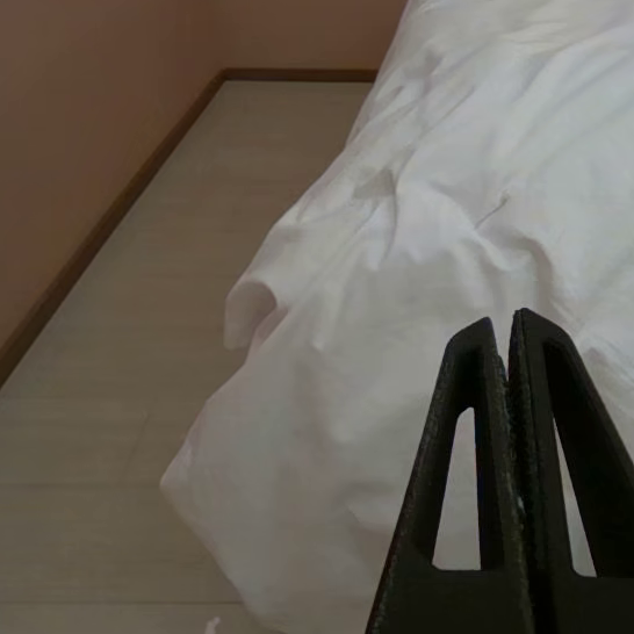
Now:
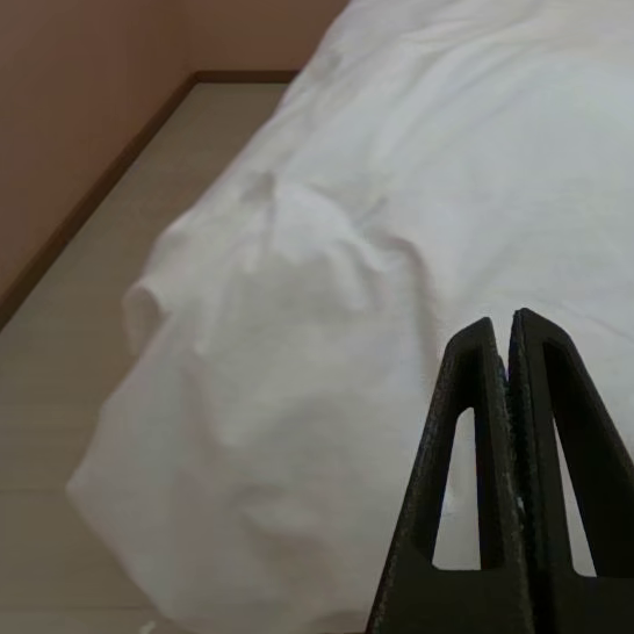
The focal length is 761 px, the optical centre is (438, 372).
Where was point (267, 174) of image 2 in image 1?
[385, 171]
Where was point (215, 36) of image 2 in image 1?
[245, 33]
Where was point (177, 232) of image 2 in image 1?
[288, 227]
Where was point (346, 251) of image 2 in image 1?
[471, 249]
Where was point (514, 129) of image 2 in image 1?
out of view
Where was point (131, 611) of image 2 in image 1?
[195, 606]
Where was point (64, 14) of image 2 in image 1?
[107, 8]
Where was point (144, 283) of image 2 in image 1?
[256, 278]
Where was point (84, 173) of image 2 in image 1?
[122, 168]
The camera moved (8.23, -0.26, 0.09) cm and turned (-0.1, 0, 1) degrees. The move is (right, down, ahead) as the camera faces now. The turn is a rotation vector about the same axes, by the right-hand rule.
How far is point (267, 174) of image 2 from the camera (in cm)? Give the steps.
Match in image 1: (385, 171)
Lens distortion: small
Without the rotation = (385, 171) rotated by (0.1, 0, -1) degrees = (381, 171)
Shift in x = 381 - 267 = 114 px
Pixels from centre = 381 - 438 = -57 px
Depth = (focal length · move right - pixels from centre · move ahead) / shift = (761 · 8.23 - (-57) · 0.09) / 114 = (6263.03 - (-5.13)) / 114 = 6268.16 / 114 = 55.0 cm
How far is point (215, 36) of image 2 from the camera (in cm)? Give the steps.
Match in image 1: (245, 33)
Lens distortion: small
Without the rotation = (245, 33) rotated by (0.1, 0, -1) degrees = (239, 35)
Shift in x = 239 - 215 = 24 px
Pixels from centre = 239 - 438 = -199 px
Depth = (focal length · move right - pixels from centre · move ahead) / shift = (761 · 8.23 - (-199) · 0.09) / 24 = (6263.03 - (-17.91)) / 24 = 6280.94 / 24 = 261.7 cm
